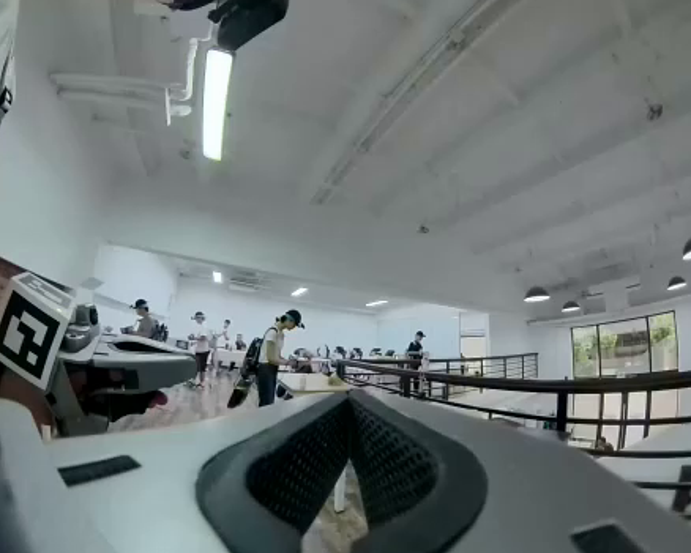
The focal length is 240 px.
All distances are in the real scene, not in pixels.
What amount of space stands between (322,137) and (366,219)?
6.300 ft

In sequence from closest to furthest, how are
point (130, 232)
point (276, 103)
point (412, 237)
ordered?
point (276, 103), point (130, 232), point (412, 237)

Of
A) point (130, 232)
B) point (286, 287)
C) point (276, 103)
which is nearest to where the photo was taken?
point (276, 103)

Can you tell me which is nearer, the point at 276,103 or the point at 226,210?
the point at 276,103

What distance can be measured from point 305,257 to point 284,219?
68.8 centimetres

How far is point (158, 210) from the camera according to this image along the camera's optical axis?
9.395ft

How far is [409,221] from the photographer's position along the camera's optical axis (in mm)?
4544

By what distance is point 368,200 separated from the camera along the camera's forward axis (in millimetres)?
4041

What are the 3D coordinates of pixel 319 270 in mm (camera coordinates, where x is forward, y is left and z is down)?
(3786, 416, -100)

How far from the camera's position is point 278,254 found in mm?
3534

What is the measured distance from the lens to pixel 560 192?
3.025m

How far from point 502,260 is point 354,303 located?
3940 mm

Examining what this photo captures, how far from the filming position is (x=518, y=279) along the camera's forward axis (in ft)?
19.996

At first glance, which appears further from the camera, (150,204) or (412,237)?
(412,237)

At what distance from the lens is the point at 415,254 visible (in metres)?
4.708

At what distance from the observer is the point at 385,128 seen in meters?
2.370

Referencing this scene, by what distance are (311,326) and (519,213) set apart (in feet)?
17.281

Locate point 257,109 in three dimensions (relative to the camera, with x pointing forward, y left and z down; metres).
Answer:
(2.219, 0.962, -1.826)

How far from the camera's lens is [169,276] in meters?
5.508

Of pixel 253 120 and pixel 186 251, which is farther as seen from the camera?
pixel 186 251

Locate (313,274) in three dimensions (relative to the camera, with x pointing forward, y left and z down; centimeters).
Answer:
(372.7, 50.9, -2.4)

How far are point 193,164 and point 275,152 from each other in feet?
4.176

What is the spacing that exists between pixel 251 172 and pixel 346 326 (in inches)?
169.37
